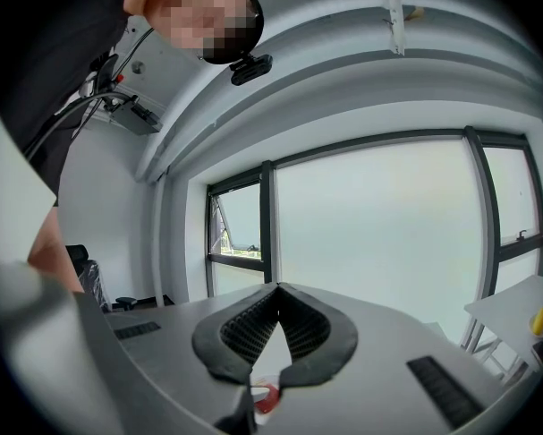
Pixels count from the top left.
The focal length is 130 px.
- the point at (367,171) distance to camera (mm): 746
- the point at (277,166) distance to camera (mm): 1085
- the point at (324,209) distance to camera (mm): 897
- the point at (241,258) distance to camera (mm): 1168
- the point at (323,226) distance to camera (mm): 895
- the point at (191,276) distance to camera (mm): 1292
